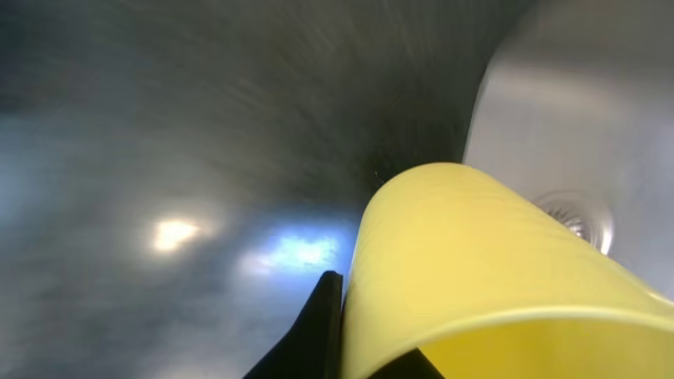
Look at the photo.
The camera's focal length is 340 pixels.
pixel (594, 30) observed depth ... 18.3 centimeters
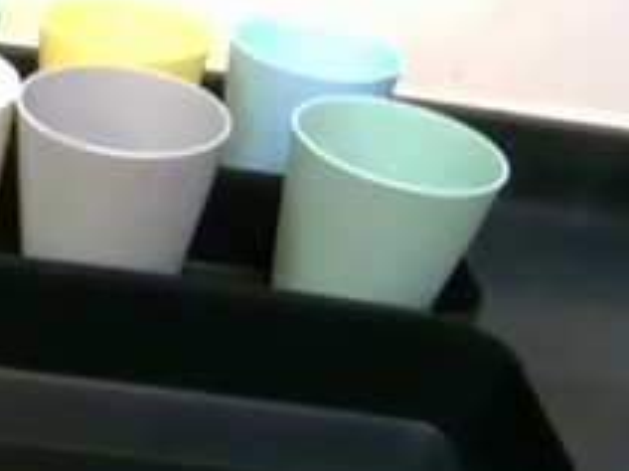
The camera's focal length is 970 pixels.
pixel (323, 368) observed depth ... 34.0 centimeters
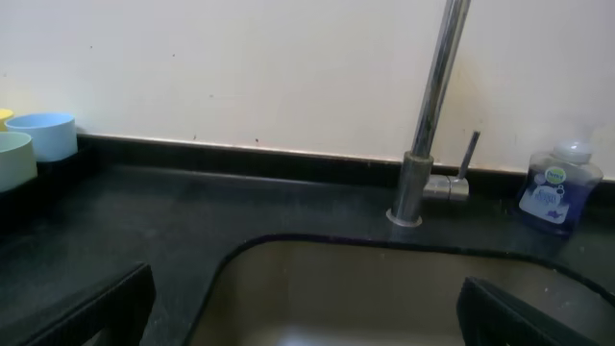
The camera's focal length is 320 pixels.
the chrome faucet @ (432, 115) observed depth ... 37.1 centimeters
